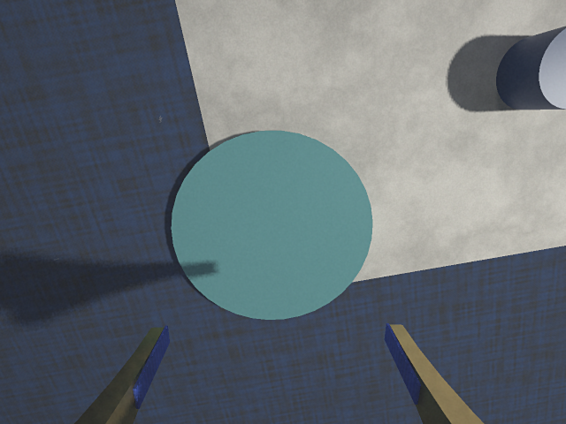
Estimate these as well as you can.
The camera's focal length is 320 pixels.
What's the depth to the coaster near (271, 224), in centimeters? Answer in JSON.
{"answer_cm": 15.9}
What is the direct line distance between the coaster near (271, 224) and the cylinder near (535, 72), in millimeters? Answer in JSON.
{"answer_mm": 125}
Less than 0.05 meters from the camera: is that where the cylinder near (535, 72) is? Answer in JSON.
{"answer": false}
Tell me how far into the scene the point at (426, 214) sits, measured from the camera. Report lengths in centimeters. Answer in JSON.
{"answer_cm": 16.5}
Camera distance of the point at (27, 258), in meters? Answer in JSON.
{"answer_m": 0.163}
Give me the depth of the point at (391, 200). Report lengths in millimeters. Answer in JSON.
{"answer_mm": 162}
